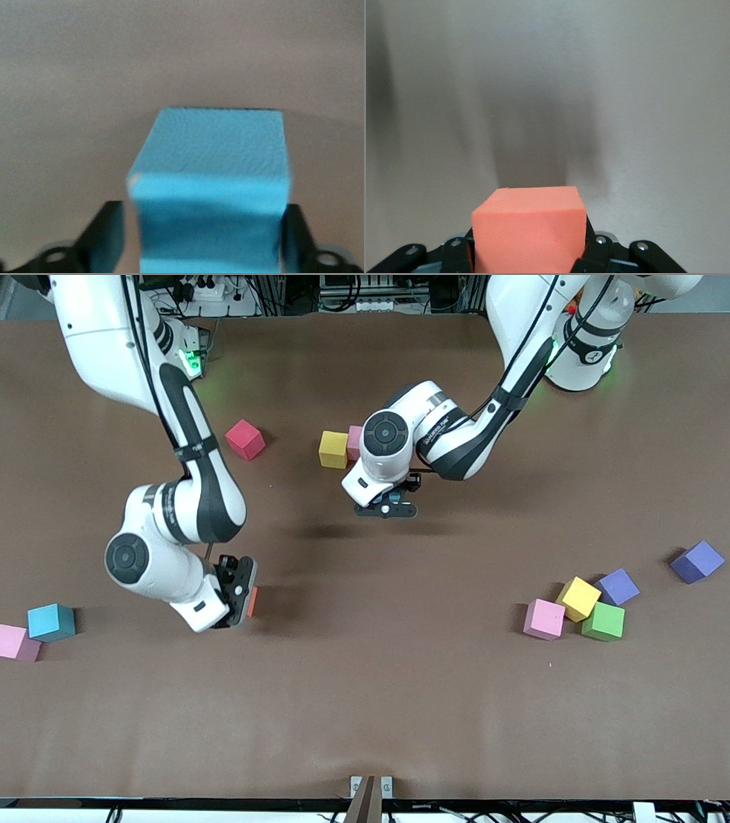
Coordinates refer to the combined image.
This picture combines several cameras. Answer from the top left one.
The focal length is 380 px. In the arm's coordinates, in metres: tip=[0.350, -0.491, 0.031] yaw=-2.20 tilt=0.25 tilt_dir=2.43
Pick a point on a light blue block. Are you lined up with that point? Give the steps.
Light blue block: at (208, 206)
Going straight down, the gripper lands at: (202, 231)
Error right in the image ≈ 0.005 m
Error up in the image ≈ 0.027 m
Image right, in the arm's axes = (cos(yaw), sin(yaw)) = (cos(-2.20), sin(-2.20)) = (-0.589, -0.808)
Image up, in the arm's axes = (-sin(yaw), cos(yaw)) = (0.808, -0.589)
Move = error right × image right + error up × image up = 0.005 × (-0.589, -0.808) + 0.027 × (0.808, -0.589) = (0.019, -0.020) m
Goal = tip + move = (0.350, -0.491) + (0.019, -0.020) = (0.369, -0.511) m
Length of the move = √(0.019² + (-0.020)²) = 0.028 m
Lined up (within 0.02 m)? 0.028 ≥ 0.02, so no
